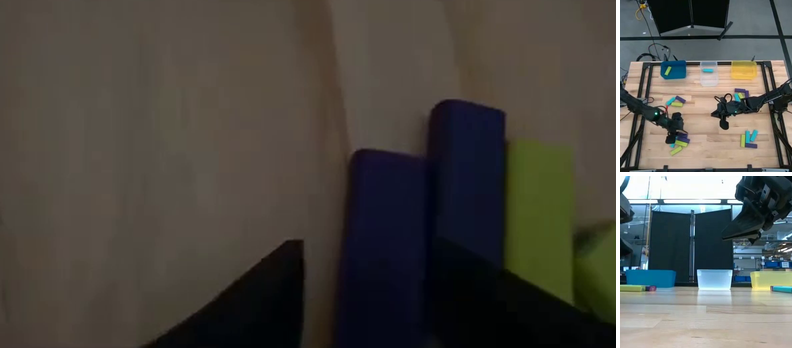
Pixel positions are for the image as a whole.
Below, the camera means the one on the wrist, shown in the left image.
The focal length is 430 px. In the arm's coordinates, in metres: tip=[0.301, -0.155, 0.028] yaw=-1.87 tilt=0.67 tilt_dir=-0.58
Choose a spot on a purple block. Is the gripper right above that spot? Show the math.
Purple block: at (375, 277)
Going straight down, the gripper lands at: (348, 265)
Gap right in the picture ≈ 0.008 m
Gap up in the picture ≈ -0.004 m
Picture right, in the arm's axes = (cos(yaw), sin(yaw)) = (cos(-1.87), sin(-1.87)) = (-0.295, -0.956)
Picture up, in the arm's axes = (-sin(yaw), cos(yaw)) = (0.956, -0.295)
Move = gap right × picture right + gap up × picture up = 0.008 × (-0.295, -0.956) + (-0.004) × (0.956, -0.295) = (-0.006, -0.006) m
Goal = tip + move = (0.301, -0.155) + (-0.006, -0.006) = (0.295, -0.161) m
Distance to move = √((-0.006)² + (-0.006)²) = 0.008 m
Lined up (within 0.02 m)? 0.008 < 0.02, so yes
